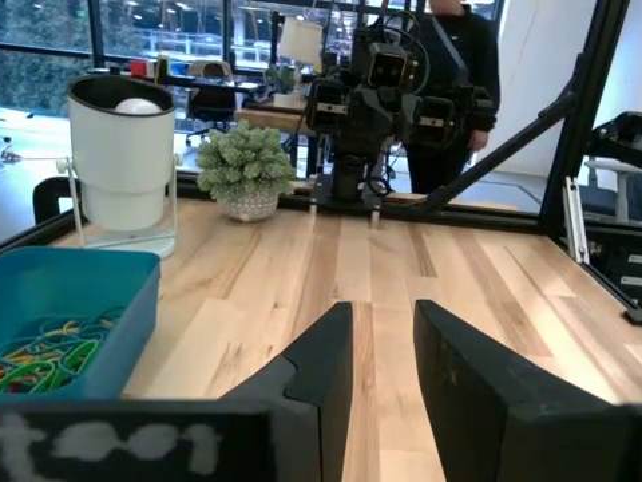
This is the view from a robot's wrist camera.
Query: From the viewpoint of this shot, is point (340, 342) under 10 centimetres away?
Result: Yes
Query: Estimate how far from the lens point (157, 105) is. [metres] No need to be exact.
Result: Roughly 0.50 metres.
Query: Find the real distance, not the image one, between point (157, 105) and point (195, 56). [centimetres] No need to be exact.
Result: About 366 centimetres apart.
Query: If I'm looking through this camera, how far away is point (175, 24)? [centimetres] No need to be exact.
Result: Roughly 368 centimetres from the viewpoint.
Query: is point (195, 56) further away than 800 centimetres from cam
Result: No
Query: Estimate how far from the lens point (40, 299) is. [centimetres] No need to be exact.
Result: It's roughly 39 centimetres from the lens.
